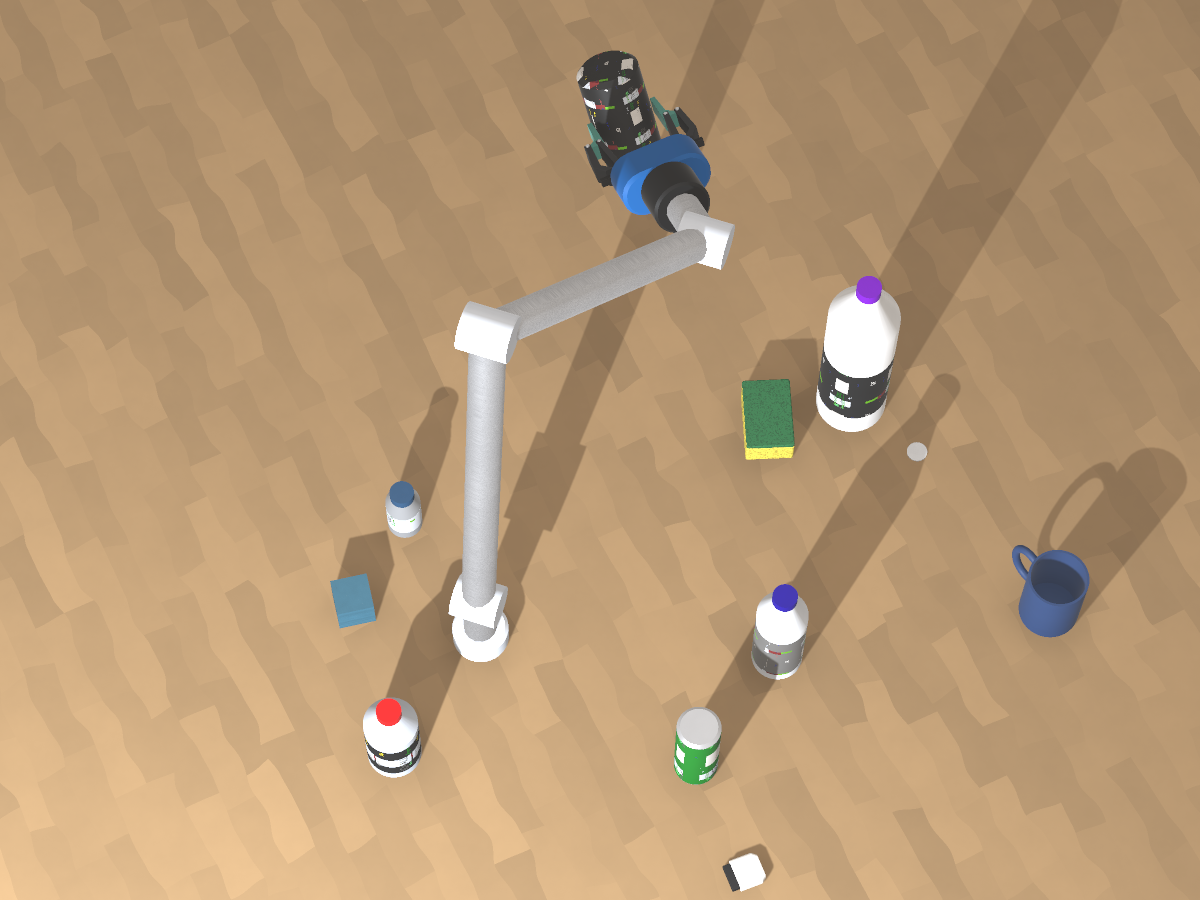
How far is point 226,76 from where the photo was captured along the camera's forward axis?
4.518 metres

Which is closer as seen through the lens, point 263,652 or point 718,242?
point 718,242

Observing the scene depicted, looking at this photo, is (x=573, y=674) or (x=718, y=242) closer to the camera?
(x=718, y=242)

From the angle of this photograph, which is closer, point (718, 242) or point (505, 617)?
point (718, 242)

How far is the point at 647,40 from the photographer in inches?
178.92

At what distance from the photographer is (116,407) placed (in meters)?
4.315

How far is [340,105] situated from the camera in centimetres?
450.1

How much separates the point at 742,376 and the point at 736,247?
0.185m

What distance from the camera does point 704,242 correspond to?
12.493 ft

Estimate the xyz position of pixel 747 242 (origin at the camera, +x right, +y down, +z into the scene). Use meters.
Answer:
(0.191, -0.268, 4.418)

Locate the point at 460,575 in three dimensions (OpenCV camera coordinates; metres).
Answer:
(-0.166, 0.150, 4.071)

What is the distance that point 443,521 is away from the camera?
425.1 cm

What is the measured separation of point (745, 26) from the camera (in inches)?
179.31

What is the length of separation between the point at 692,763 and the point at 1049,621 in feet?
1.567

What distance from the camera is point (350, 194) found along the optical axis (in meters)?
4.445

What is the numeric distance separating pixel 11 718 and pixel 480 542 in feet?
2.140

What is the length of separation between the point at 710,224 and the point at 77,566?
95.6 cm

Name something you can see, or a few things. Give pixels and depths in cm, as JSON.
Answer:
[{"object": "bottle", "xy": [392, 737], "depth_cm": 401.2}, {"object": "sponge", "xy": [767, 419], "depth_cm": 426.8}]
